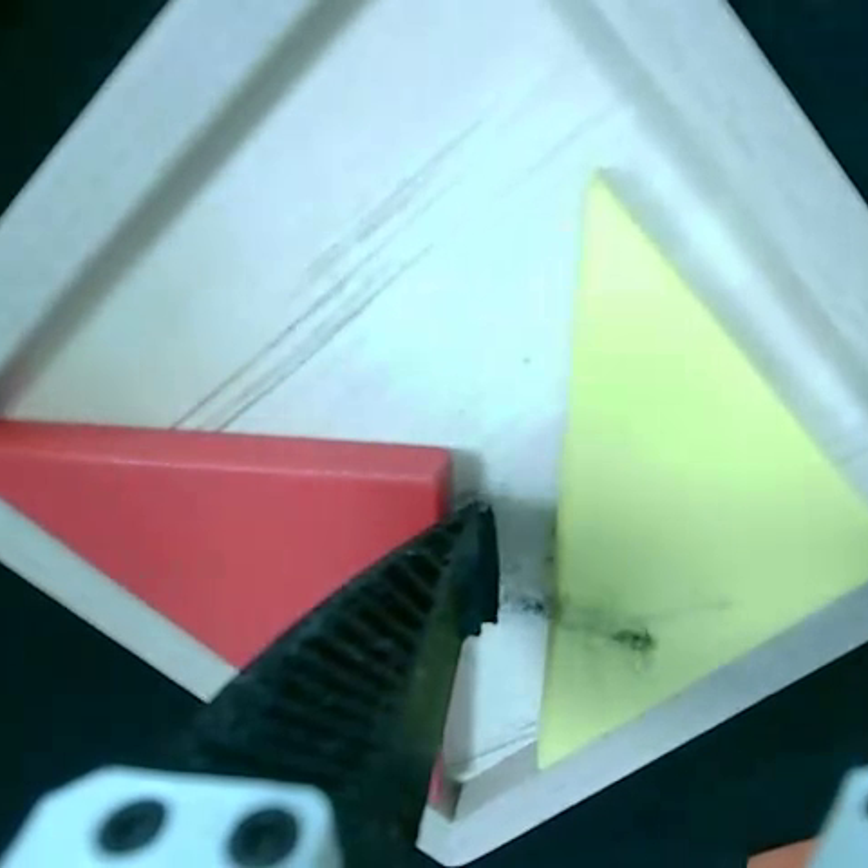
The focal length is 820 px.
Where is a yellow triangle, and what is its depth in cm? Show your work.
Pixel: (680, 454)
Edges: (561, 472), (857, 494)
Size in the image = sqrt((857 - 561)**2 + (494 - 472)**2) = 297 px
Actual size ~ 4.7 cm
Distance = focal length * actual size / size in the image = 820 * 4.7 / 297 = 13.0 cm
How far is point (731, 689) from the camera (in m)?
0.150
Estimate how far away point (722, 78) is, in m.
0.102
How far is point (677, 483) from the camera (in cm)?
12.9
